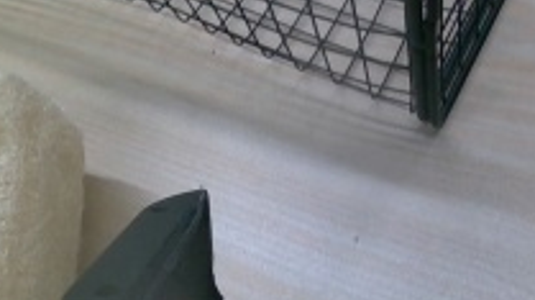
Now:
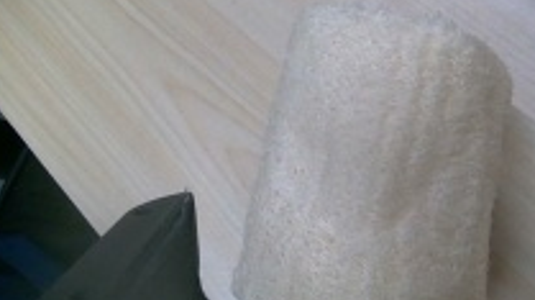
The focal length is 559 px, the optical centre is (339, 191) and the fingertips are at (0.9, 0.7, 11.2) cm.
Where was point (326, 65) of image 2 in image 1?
out of view
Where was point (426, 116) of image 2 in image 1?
out of view
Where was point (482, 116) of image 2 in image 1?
[17, 132]
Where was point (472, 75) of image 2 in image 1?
[0, 95]
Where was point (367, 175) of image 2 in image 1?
out of view
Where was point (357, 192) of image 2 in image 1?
out of view
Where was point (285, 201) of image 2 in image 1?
out of view
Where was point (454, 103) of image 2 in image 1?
out of view
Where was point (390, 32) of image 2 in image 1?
out of view
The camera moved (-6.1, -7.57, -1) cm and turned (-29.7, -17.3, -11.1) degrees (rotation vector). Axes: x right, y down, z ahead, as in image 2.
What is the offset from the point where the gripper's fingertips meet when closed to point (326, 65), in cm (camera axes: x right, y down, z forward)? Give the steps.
Match in image 1: out of view, so can't triangulate
Depth ≈ 13.1 cm
Right of the camera = (x - centre x) × depth / focal length = (326 - 339) × 13.1 / 559 = -0.3 cm
Down from the camera = (y - centre y) × depth / focal length = (65 - 191) × 13.1 / 559 = -3.0 cm
From the fingertips = (right, down, depth) - fingertips = (-0.3, -3.0, 13.1) - (0.9, 0.7, 11.2) = (-1.2, -3.7, 1.9) cm
Between the fingers? no
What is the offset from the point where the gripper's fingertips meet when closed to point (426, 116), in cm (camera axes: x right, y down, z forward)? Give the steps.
Match in image 1: out of view, so can't triangulate
Depth ≈ 12.6 cm
Right of the camera = (x - centre x) × depth / focal length = (426 - 339) × 12.6 / 559 = 2.0 cm
Down from the camera = (y - centre y) × depth / focal length = (116 - 191) × 12.6 / 559 = -1.7 cm
From the fingertips = (right, down, depth) - fingertips = (2.0, -1.7, 12.6) - (0.9, 0.7, 11.2) = (1.1, -2.4, 1.4) cm
Between the fingers? no
